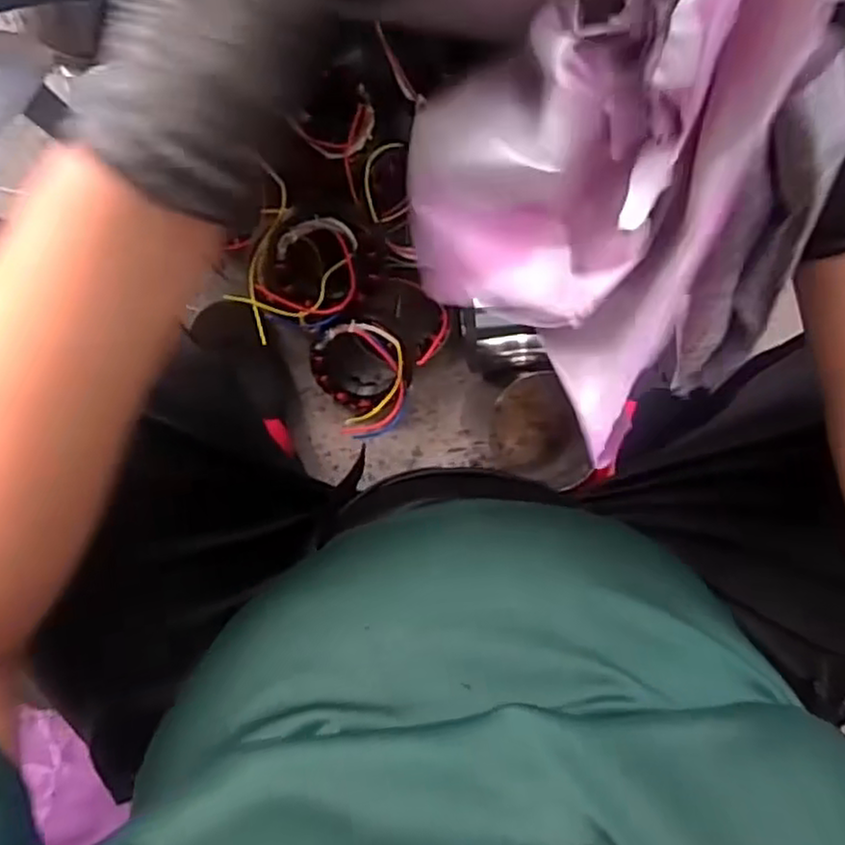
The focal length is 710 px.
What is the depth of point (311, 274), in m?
0.683
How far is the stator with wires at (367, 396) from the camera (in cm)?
79.8
